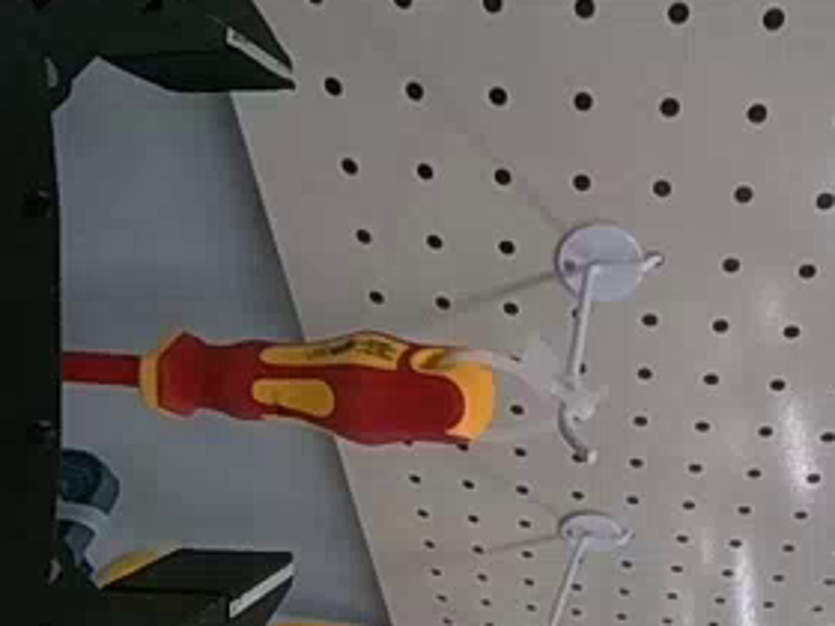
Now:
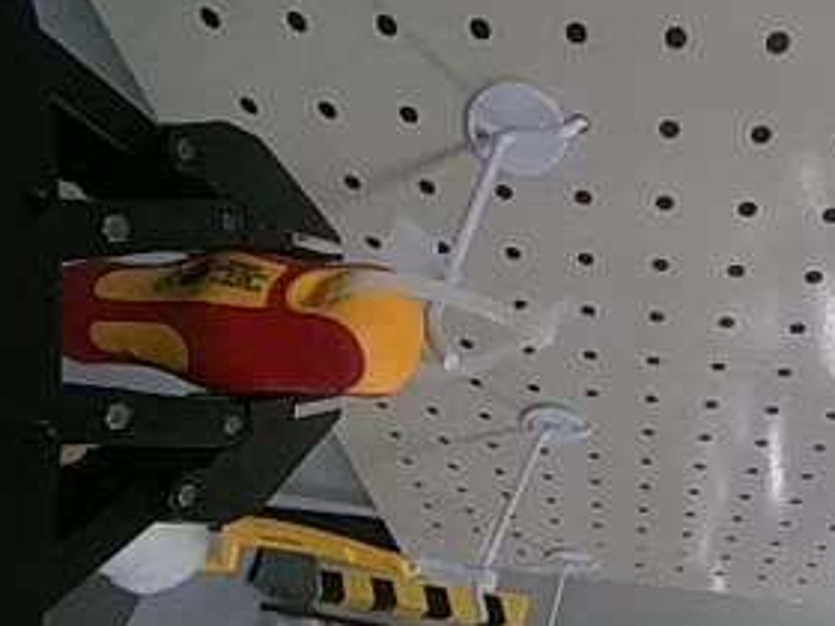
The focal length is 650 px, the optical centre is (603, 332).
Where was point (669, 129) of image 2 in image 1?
[731, 265]
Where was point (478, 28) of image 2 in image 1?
[580, 182]
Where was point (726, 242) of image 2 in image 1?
[771, 360]
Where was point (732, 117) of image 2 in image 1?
[784, 257]
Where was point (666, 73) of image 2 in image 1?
[733, 221]
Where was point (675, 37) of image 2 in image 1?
[743, 194]
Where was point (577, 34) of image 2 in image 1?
[662, 189]
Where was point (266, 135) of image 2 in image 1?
[374, 262]
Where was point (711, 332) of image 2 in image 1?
[751, 440]
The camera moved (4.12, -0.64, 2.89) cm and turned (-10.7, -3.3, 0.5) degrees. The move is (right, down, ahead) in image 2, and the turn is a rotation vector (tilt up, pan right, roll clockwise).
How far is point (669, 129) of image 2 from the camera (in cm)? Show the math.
Same point in image 1: (731, 265)
Lens distortion: small
Corrected for the turn = (731, 265) rotated by (10.7, 3.3, -0.5) degrees = (775, 135)
Disparity in x = 775 - 669 = 106 px
Pixels from centre = 775 - 603 = 172 px
Depth = (focal length * move right - pixels from centre * move ahead) / disparity = (650 * 4.12 - 172 * 2.89) / 106 = (2678 - 497.08) / 106 = 2180.92 / 106 = 20.6 cm
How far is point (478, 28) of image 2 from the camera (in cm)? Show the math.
Same point in image 1: (580, 182)
Lens distortion: small
Corrected for the turn = (580, 182) rotated by (10.7, 3.3, -0.5) degrees = (615, 47)
Disparity in x = 615 - 478 = 137 px
Pixels from centre = 615 - 603 = 12 px
Depth = (focal length * move right - pixels from centre * move ahead) / disparity = (650 * 4.12 - 12 * 2.89) / 137 = (2678 - 34.68) / 137 = 2643.32 / 137 = 19.3 cm
